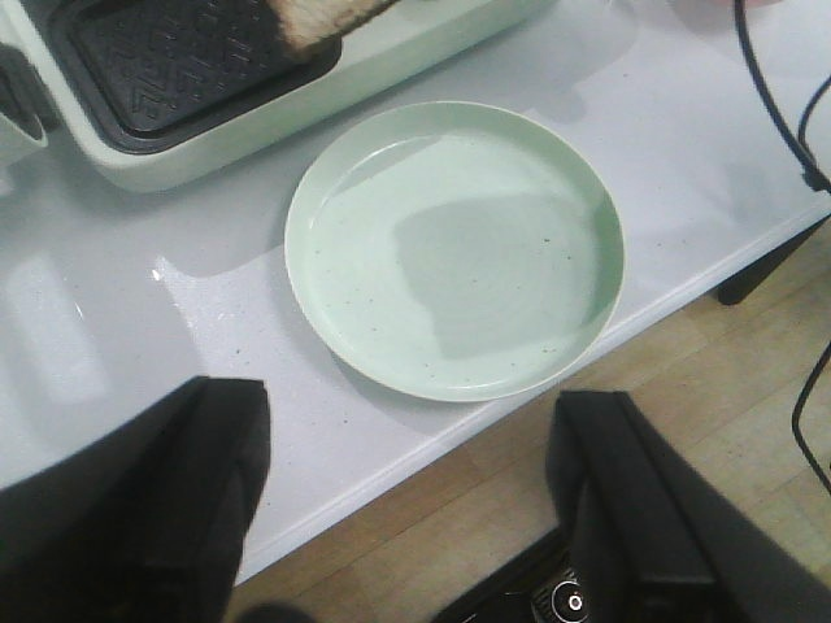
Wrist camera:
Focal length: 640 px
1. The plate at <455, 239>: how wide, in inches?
7.2 in
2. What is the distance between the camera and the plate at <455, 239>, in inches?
Looks like 14.3 in.
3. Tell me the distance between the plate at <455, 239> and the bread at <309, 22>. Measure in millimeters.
Roughly 164 mm.
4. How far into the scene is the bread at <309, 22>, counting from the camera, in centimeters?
Roughly 22.6 cm.
